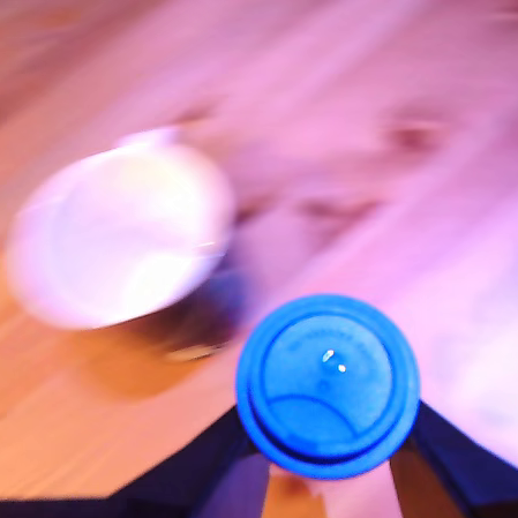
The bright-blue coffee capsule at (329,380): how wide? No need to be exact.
34 mm
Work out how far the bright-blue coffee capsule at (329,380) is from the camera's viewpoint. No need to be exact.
97 mm
